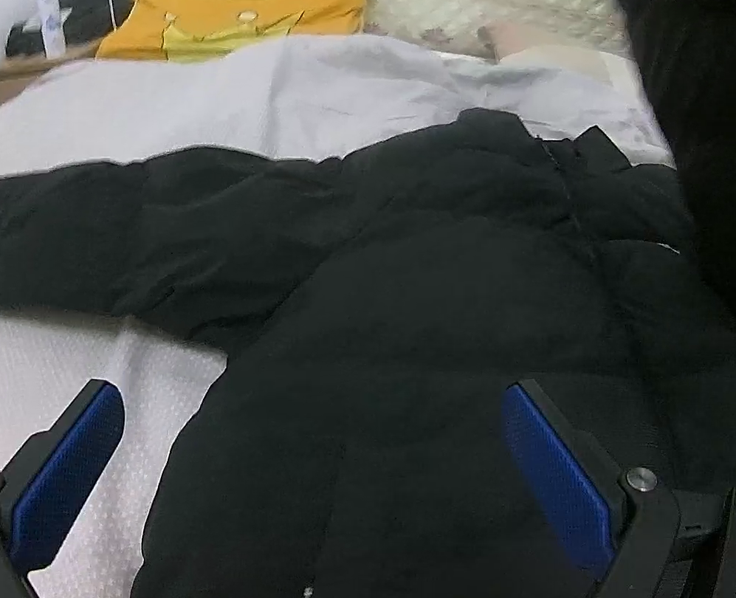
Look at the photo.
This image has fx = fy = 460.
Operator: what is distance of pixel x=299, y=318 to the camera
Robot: 27.4 cm
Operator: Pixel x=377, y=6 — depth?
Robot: 96.8 cm
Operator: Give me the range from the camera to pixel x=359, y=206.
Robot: 36.2 cm
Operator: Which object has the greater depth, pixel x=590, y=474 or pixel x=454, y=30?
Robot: Pixel x=454, y=30
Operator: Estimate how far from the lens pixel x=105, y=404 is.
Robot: 9.5 cm
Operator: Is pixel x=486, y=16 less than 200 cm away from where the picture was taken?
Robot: Yes
